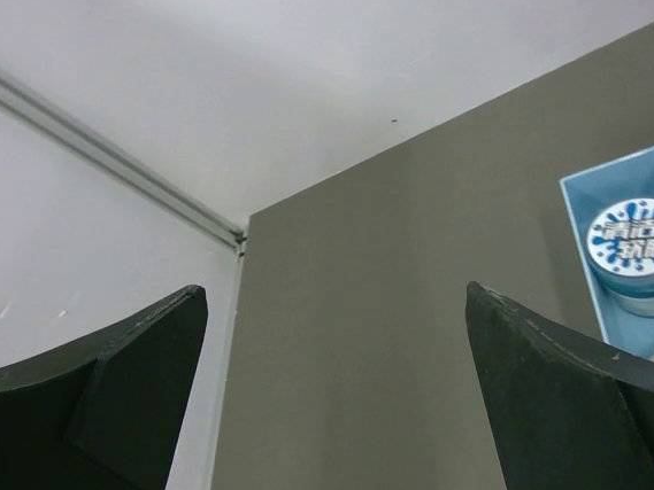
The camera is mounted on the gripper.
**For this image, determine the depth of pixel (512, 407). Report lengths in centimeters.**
~10.9 centimeters

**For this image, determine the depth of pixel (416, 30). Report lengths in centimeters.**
~46.5 centimeters

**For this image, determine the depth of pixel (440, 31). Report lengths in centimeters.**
~46.5 centimeters

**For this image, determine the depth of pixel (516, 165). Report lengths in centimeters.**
~46.7 centimeters

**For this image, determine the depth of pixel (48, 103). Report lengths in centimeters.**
~55.1 centimeters

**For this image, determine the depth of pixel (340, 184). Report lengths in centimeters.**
~63.3 centimeters

